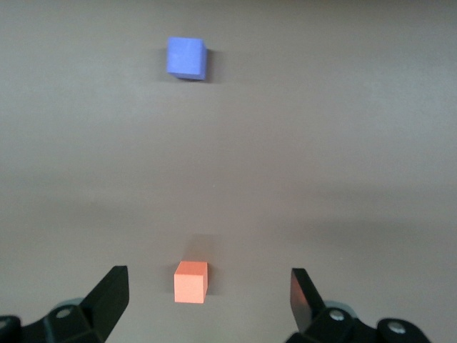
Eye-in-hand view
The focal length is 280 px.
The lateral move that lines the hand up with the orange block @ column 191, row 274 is 7 centimeters to the left.
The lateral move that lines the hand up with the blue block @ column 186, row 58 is 6 centimeters to the left.
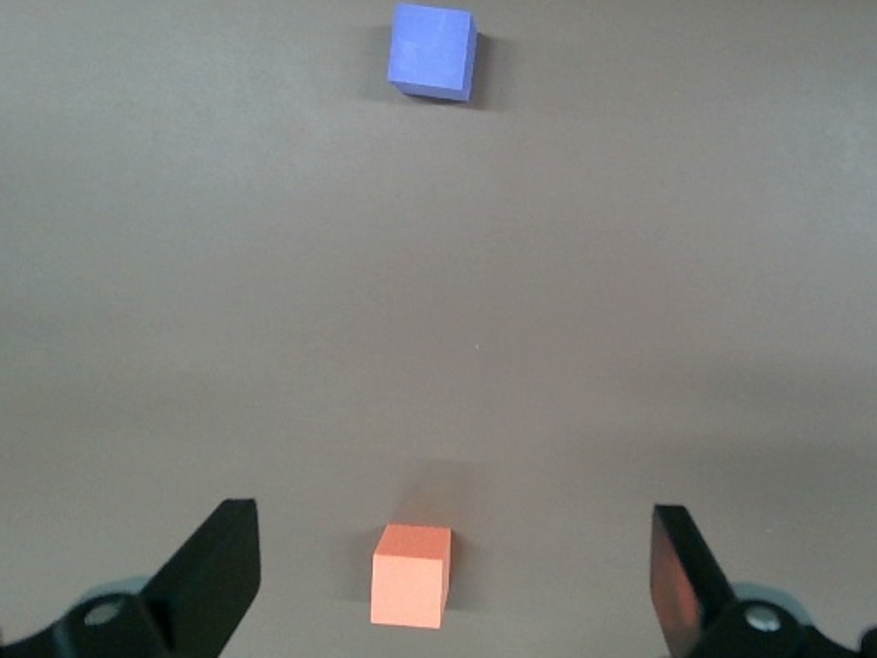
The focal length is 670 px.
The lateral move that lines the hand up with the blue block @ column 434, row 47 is 4 centimeters to the left.
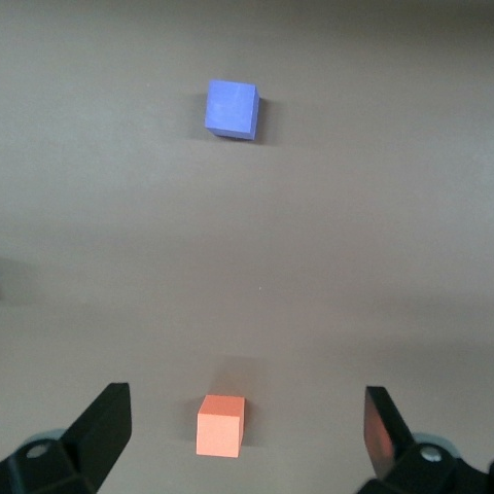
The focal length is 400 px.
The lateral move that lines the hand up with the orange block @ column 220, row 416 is 7 centimeters to the left.
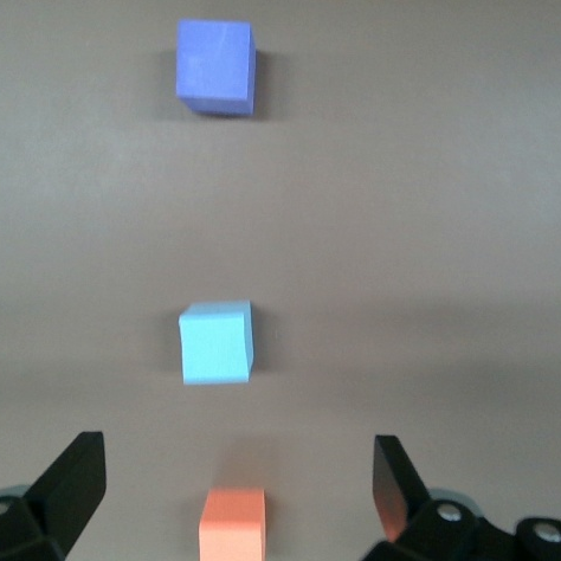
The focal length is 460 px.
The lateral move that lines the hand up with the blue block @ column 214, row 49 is 3 centimeters to the left.
